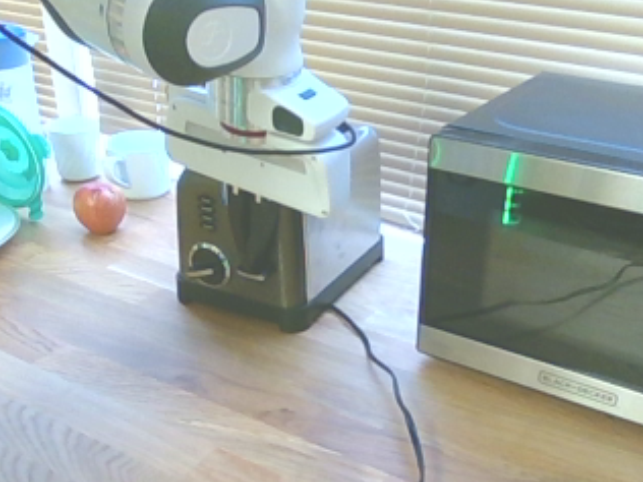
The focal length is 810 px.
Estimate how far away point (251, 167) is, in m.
0.761
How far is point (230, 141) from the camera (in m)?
0.762
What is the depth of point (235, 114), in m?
0.707
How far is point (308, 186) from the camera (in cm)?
73.6
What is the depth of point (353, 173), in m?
0.738
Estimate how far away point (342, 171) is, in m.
0.721
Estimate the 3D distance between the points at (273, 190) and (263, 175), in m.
0.016
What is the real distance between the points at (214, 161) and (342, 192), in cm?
13.9
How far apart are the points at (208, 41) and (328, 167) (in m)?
0.154
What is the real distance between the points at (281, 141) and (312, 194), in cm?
5.6
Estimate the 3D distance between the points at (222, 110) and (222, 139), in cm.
5.7
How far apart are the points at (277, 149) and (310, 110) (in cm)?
6.2
